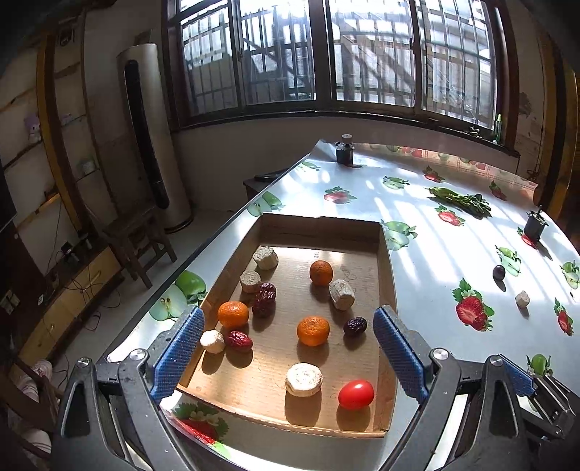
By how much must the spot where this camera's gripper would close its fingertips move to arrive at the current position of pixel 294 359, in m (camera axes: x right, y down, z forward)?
(0.006, 0.086, 0.080)

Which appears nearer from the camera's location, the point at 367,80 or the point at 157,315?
the point at 157,315

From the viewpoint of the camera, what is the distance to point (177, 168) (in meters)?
1.713

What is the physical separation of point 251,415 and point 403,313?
0.687ft

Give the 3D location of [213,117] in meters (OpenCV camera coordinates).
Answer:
(-0.639, -1.068, 1.584)

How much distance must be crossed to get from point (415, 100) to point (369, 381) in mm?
1507

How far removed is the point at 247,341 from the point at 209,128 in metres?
1.774

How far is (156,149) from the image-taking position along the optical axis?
1.435 m

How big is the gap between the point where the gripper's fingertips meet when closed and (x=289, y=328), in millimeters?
127

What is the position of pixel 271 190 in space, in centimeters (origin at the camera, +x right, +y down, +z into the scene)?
(-3.9, -12.0, 48.7)

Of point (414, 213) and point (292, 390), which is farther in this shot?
point (414, 213)

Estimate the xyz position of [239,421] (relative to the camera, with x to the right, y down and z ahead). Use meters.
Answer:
(-0.048, 0.170, 0.159)

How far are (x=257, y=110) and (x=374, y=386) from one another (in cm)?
175.1

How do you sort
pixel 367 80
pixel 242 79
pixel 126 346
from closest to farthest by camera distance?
pixel 126 346 → pixel 367 80 → pixel 242 79

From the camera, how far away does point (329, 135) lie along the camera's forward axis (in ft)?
4.170

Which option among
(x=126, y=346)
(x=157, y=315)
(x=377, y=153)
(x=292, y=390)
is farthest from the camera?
(x=377, y=153)

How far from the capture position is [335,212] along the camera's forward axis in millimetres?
442

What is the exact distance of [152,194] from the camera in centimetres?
163.7

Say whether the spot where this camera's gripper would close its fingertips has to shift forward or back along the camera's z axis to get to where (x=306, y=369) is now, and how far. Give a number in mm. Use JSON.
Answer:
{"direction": "forward", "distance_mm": 45}

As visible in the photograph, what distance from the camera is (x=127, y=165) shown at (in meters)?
1.394

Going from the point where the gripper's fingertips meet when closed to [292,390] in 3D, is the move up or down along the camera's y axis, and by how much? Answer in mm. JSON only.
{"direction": "down", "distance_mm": 93}

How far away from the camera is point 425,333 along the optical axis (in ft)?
0.707

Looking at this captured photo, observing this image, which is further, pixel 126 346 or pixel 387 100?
pixel 387 100

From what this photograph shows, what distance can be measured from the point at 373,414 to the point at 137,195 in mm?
2052

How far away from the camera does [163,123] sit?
1.429 metres

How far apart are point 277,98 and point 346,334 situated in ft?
5.487

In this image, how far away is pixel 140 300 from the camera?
1.221m
